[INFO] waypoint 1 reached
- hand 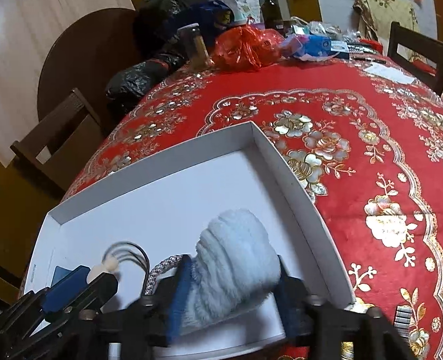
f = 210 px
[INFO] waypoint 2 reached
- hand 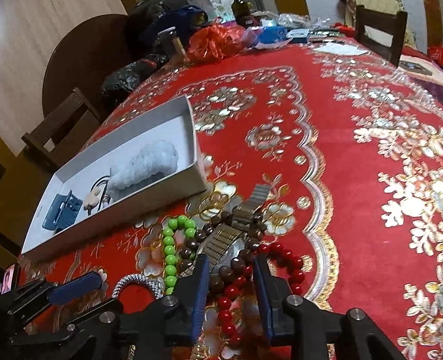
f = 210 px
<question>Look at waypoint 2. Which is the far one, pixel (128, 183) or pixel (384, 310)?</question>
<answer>pixel (128, 183)</answer>
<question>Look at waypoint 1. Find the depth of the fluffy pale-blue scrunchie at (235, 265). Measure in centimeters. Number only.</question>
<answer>9.4</answer>
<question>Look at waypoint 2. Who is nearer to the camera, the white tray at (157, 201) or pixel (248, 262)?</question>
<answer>pixel (248, 262)</answer>
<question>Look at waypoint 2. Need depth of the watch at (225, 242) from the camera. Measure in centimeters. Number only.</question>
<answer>14.2</answer>
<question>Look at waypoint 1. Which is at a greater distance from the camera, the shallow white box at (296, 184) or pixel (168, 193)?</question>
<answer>pixel (168, 193)</answer>
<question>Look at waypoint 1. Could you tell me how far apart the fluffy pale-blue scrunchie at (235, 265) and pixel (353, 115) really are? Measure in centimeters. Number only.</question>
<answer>28.9</answer>
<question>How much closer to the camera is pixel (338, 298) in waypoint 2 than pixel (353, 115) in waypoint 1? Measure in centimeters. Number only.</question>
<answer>15.7</answer>
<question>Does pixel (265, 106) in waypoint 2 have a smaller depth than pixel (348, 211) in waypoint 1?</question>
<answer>no</answer>
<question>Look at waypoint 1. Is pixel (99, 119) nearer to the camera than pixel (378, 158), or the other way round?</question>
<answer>pixel (378, 158)</answer>
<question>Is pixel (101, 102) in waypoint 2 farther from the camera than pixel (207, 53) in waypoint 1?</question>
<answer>yes</answer>
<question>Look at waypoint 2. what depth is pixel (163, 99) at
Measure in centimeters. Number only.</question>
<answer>47.7</answer>
